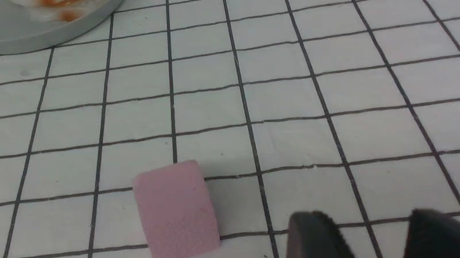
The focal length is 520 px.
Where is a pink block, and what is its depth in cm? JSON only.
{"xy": [171, 191], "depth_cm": 25.2}
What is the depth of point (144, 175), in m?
0.262
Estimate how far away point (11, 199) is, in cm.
31.8
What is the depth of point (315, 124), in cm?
32.0
